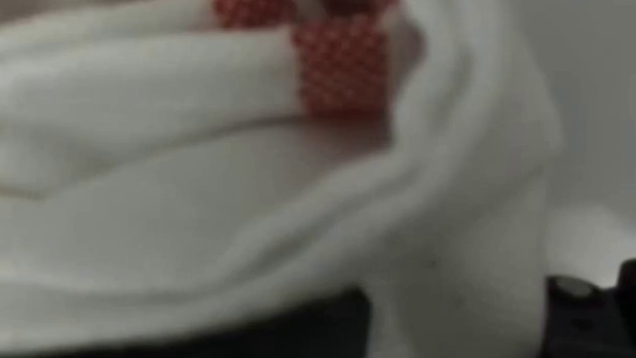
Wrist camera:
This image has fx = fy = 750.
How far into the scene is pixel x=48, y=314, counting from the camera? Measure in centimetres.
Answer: 11.9 centimetres
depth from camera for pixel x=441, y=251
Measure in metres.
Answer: 0.138 metres
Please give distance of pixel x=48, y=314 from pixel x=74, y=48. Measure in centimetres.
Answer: 4.4 centimetres
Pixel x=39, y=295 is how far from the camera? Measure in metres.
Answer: 0.122 metres
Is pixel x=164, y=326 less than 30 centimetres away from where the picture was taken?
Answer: yep
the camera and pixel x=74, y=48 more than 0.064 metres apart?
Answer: yep
